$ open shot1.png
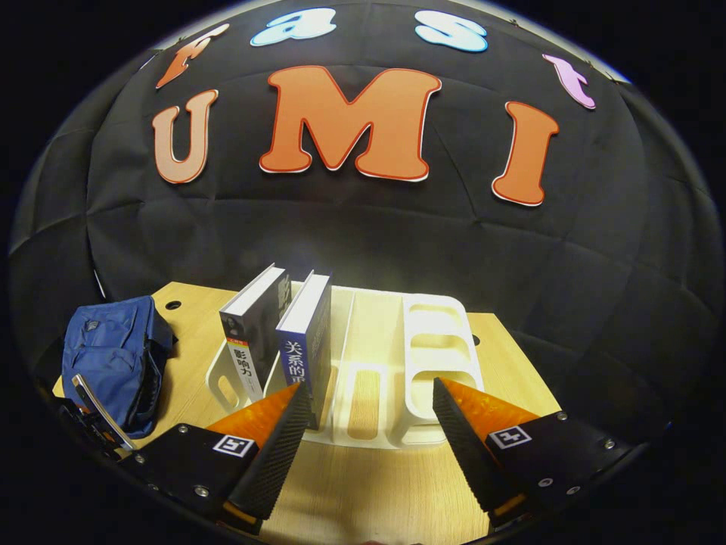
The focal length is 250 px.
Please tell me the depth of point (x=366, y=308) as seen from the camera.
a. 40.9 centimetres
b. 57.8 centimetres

a. 40.9 centimetres

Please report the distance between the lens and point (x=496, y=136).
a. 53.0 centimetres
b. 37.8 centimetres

b. 37.8 centimetres

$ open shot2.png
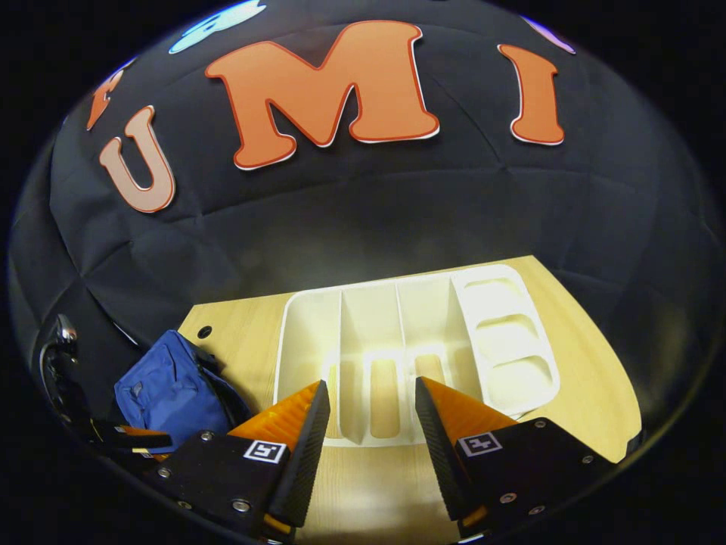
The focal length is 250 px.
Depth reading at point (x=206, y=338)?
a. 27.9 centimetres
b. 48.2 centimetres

b. 48.2 centimetres

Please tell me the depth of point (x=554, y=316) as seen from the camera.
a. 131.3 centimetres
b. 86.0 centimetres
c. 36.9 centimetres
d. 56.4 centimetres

c. 36.9 centimetres

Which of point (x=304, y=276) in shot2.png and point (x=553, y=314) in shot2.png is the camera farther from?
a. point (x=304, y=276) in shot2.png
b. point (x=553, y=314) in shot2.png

a. point (x=304, y=276) in shot2.png

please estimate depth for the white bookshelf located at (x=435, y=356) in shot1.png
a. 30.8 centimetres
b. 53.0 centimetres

a. 30.8 centimetres

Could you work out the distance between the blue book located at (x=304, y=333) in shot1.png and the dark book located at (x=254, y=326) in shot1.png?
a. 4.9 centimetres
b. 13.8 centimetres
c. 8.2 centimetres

c. 8.2 centimetres

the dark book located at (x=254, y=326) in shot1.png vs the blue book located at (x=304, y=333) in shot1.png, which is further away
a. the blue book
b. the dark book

b. the dark book

